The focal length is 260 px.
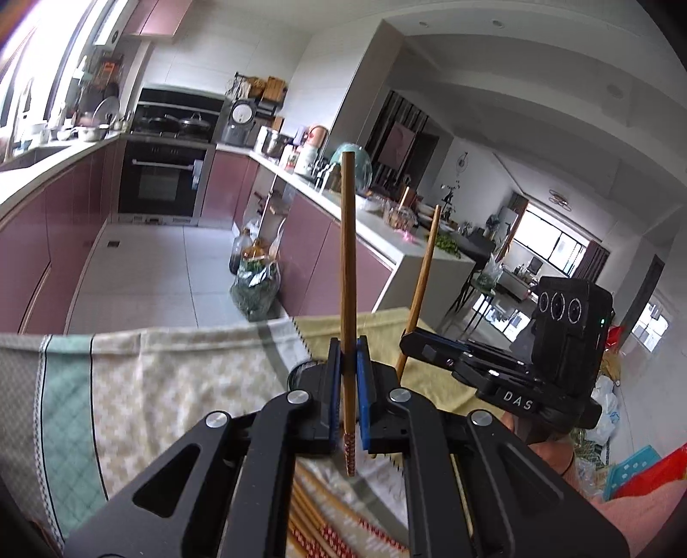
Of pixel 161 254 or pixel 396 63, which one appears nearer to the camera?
pixel 161 254

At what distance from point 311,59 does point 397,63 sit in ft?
3.448

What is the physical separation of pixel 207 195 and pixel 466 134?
4310mm

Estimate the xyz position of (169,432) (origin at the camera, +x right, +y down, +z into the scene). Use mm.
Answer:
(-194, 168, 203)

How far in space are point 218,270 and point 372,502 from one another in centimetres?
184.1

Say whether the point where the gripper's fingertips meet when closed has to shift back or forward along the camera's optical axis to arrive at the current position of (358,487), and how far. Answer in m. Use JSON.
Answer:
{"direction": "forward", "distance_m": 0.105}

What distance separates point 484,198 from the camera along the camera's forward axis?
528.5cm

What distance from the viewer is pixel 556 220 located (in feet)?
15.798

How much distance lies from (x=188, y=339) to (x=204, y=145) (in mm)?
2123

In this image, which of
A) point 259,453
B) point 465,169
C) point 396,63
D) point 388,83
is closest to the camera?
point 259,453

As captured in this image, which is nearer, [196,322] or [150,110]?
[196,322]

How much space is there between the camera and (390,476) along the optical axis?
0.258 metres

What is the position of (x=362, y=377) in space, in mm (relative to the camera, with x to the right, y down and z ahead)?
(6, 36, 90)

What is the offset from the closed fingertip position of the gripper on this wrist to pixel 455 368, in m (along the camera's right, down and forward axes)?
(0.073, 0.026, 0.030)

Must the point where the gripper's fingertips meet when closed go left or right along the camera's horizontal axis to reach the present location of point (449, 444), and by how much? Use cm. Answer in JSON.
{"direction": "right", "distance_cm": 3.1}

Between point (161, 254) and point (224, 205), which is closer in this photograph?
point (161, 254)

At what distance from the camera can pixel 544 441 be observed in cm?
13.5

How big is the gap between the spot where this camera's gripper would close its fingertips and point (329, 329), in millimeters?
354

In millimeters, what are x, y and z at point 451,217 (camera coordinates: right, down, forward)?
(2120, -1212, 4950)

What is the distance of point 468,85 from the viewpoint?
1859mm

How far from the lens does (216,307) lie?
1435 millimetres

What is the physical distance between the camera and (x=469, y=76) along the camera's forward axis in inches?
72.01

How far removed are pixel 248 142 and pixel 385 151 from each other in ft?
6.632

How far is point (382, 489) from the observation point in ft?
0.788

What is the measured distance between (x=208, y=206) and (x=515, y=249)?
256.69 inches

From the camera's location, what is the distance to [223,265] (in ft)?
6.006

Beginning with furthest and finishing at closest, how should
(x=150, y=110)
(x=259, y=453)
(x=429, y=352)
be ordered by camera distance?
(x=150, y=110)
(x=429, y=352)
(x=259, y=453)
